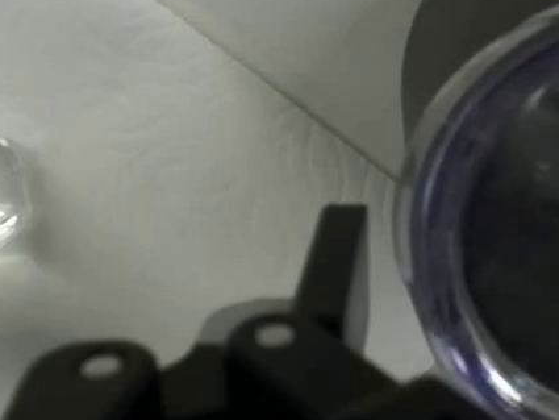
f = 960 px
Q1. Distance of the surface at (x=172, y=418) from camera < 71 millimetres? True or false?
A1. false

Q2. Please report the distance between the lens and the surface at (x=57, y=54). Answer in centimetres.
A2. About 27.6 centimetres.

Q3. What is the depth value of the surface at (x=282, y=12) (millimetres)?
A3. Around 263 millimetres.

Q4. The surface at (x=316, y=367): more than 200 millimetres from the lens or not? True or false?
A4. false

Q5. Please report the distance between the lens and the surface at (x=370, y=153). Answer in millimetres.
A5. That's 279 millimetres.

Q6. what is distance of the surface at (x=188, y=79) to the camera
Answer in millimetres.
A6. I'd say 274 millimetres.

